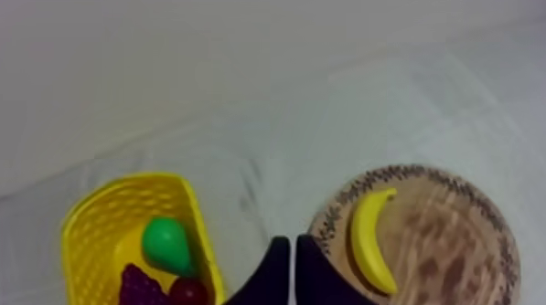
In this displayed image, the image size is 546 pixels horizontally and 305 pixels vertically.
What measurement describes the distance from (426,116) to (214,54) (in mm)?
398

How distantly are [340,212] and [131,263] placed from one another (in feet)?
1.016

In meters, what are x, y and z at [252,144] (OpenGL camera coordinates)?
(-0.035, 0.014, -0.624)

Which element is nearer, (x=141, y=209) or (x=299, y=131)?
(x=141, y=209)

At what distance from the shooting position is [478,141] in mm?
556

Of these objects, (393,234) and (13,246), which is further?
(13,246)

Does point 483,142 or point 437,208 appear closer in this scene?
point 437,208

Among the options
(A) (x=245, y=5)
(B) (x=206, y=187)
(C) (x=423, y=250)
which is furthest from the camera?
(B) (x=206, y=187)

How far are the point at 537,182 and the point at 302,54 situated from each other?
1.595 feet

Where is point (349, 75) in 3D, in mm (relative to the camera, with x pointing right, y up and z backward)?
(153, 155, -686)

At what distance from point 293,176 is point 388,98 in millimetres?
252

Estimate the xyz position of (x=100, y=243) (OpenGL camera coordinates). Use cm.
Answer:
(-24.1, -12.5, -43.9)

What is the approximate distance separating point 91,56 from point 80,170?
0.812 ft

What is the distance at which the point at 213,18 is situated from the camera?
1.696ft

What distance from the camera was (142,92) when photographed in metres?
0.567

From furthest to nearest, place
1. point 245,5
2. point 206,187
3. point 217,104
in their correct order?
1. point 217,104
2. point 206,187
3. point 245,5

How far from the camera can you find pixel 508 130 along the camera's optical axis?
56.1cm

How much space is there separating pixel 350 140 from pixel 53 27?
0.521m

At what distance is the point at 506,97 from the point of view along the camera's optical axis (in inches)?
23.95

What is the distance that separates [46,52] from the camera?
0.449 m

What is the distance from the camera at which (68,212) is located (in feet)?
1.869

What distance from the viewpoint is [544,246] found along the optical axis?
16.58 inches

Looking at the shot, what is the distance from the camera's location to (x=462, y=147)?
1.835 ft
